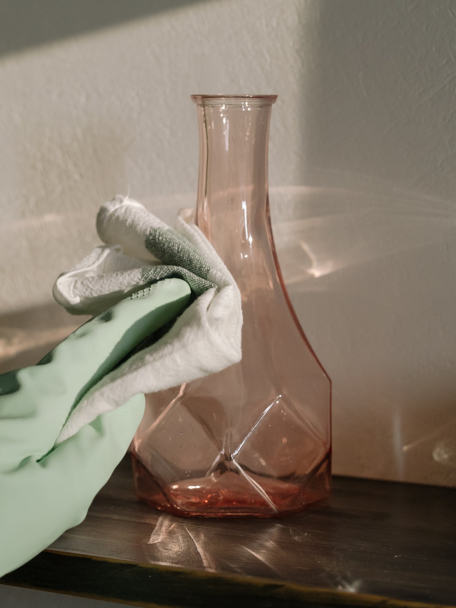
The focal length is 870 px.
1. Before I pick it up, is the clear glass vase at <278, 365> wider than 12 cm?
no
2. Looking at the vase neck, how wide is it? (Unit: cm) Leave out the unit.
3.4
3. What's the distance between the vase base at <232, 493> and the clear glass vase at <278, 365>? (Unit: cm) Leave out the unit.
6.7
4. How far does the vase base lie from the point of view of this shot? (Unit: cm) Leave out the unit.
42.5
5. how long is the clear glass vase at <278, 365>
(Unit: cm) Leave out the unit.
20.8
